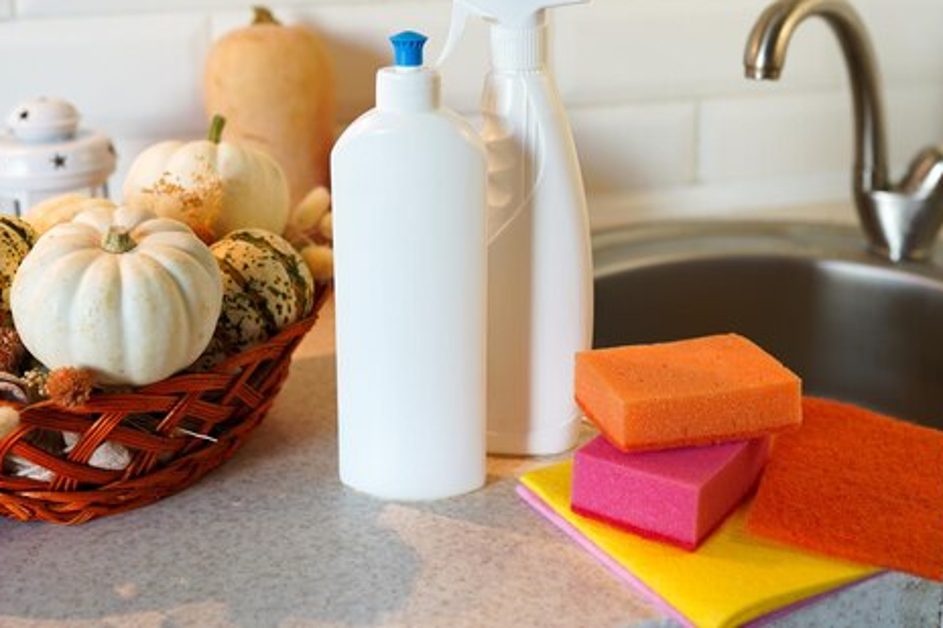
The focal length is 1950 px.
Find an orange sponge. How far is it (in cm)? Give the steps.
Position in the image: (685, 393)
Edge pixels: (576, 393), (799, 393)
Span in pixels = 799 - 576 = 223 px
Physical span: about 11.4 cm
Distance from the camera = focal length * physical span / span in pixels = 1950 * 11.4 / 223 = 99.7 cm
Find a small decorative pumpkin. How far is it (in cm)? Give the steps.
Position in the image: (118, 295)
Edge pixels: (11, 297), (220, 295)
Span in pixels = sqrt((220 - 11)^2 + (297 - 295)^2) = 209 px
Physical span: about 10.5 cm
Distance from the camera = focal length * physical span / span in pixels = 1950 * 10.5 / 209 = 98.0 cm
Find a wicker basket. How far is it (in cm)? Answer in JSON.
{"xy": [135, 423], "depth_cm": 99.6}
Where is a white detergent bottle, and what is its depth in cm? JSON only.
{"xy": [527, 202], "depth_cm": 104.5}
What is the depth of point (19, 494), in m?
0.995
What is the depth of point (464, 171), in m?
0.994
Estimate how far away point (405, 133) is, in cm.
98.6
